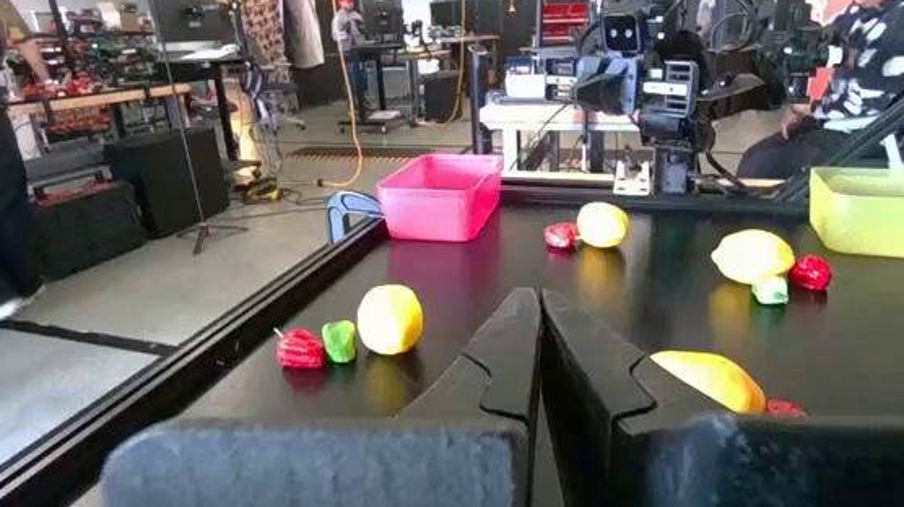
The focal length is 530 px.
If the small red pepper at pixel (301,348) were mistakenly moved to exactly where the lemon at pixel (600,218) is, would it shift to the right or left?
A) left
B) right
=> B
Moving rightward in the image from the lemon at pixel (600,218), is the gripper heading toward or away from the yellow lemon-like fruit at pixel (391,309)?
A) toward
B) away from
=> B
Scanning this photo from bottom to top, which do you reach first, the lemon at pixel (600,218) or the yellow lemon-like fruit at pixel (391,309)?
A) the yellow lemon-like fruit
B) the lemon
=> A
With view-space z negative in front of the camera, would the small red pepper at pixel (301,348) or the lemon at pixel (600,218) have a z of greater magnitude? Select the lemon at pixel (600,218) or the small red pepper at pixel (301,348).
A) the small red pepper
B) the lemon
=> B
